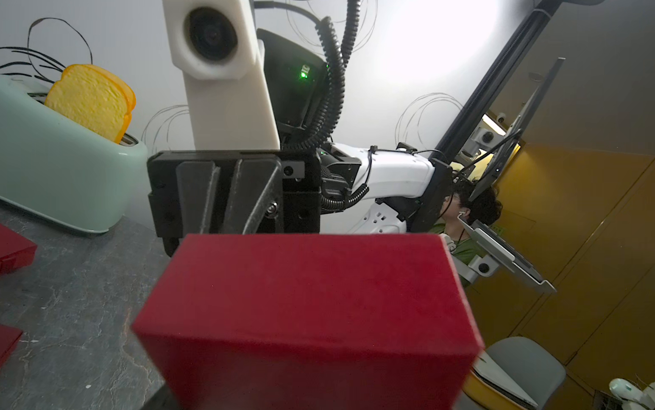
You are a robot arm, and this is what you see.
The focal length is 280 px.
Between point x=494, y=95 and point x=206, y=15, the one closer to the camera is point x=206, y=15.
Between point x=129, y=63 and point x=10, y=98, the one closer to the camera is point x=10, y=98.
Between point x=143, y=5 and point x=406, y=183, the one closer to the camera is point x=406, y=183.
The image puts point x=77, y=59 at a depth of 53.3 centimeters.
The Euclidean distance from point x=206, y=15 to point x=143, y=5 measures 59.5 centimeters.
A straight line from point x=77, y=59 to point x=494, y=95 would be 91.8 centimeters long.
